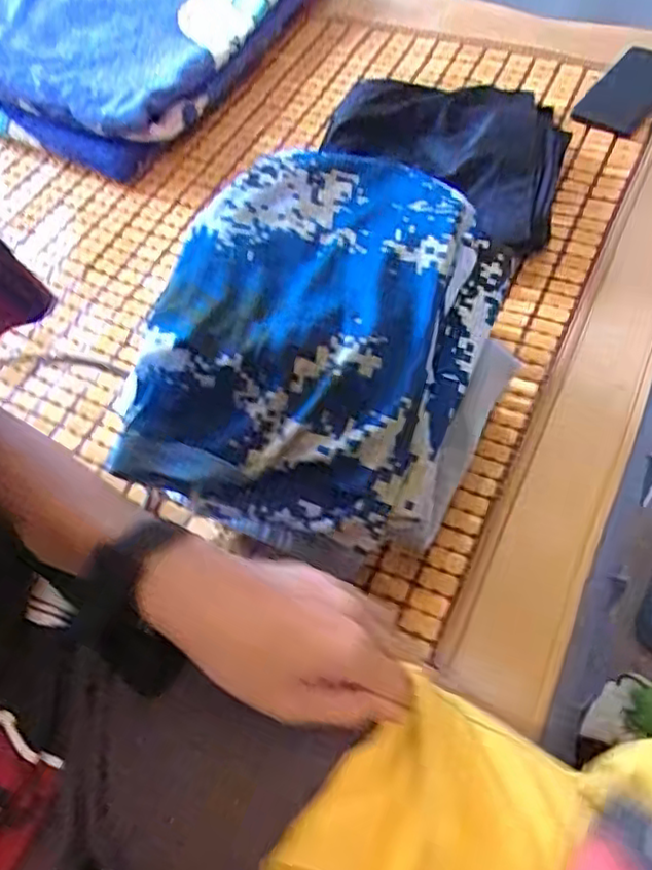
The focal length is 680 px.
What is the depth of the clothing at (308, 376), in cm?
49.2
